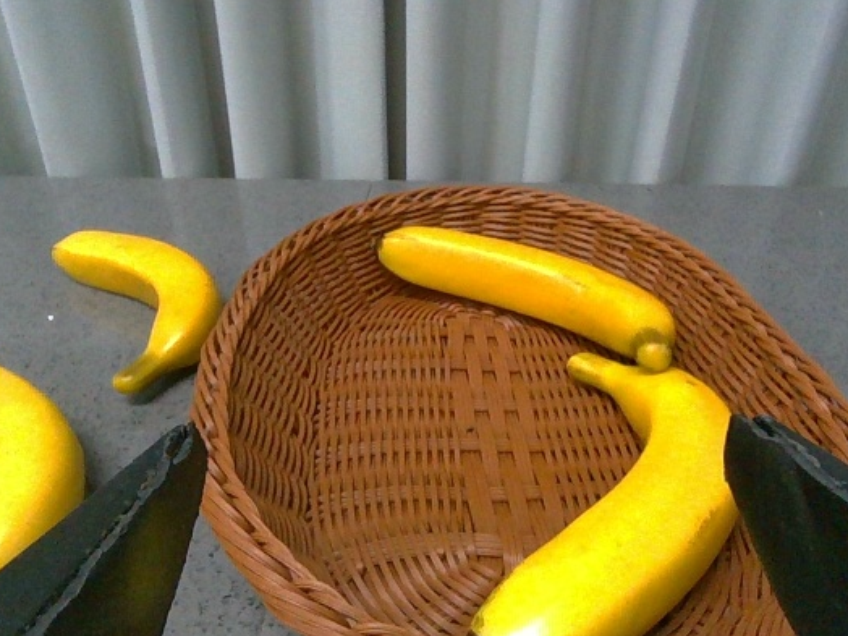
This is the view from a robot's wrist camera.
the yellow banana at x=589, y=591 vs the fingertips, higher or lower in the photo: Lower
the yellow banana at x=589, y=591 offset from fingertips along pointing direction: 4.7 cm
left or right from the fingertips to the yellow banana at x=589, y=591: Right
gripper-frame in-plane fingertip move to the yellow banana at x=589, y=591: 5.1 cm right / 10.6 cm down
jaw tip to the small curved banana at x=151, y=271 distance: 34.2 cm
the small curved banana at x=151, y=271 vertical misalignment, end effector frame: 12.0 cm down
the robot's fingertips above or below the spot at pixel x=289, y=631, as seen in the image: Above
